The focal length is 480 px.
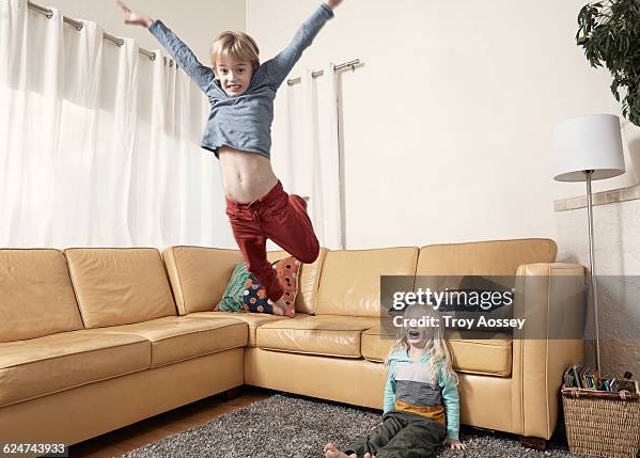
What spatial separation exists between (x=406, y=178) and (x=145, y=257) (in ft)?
6.01

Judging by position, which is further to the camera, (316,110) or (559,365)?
(316,110)

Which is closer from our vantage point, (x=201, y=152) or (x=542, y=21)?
(x=542, y=21)

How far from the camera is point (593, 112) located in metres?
2.74

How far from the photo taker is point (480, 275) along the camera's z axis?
8.59 feet

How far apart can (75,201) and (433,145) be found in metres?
2.36

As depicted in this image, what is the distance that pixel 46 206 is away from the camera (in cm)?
286

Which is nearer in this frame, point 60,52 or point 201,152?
point 60,52

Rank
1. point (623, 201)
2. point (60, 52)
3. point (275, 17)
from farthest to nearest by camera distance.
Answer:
point (275, 17), point (60, 52), point (623, 201)

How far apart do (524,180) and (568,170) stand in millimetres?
727

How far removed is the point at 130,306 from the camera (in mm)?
2751

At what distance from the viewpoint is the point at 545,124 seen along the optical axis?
2916 mm

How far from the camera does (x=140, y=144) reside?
3.48 metres

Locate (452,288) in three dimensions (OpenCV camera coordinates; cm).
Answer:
(70, 32, 256)

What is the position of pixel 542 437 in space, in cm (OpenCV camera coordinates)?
(85, 80, 184)

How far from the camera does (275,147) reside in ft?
13.4

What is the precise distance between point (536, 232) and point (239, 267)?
1.91 meters

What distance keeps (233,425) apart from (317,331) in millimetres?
595

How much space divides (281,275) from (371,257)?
0.59 metres

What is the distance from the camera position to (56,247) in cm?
289

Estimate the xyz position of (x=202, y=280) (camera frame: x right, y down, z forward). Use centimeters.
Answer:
(-77, 34, 317)

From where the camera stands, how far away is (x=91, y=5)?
3.30 m

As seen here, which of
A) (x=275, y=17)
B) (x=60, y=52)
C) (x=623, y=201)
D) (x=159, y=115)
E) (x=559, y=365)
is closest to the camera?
(x=559, y=365)
